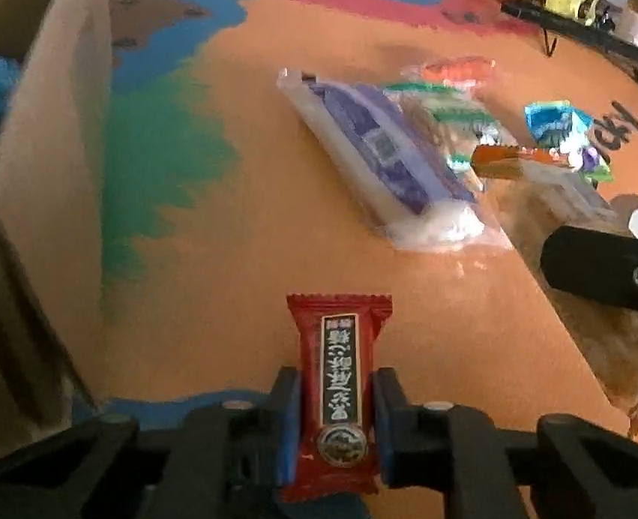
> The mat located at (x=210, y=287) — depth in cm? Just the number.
20.6
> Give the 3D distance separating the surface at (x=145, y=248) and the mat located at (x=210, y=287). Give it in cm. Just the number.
3.2
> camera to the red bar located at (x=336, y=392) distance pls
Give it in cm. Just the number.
14.4
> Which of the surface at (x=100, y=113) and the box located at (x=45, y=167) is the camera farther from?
surface at (x=100, y=113)
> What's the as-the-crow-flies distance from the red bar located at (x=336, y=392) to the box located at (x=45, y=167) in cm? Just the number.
9.1
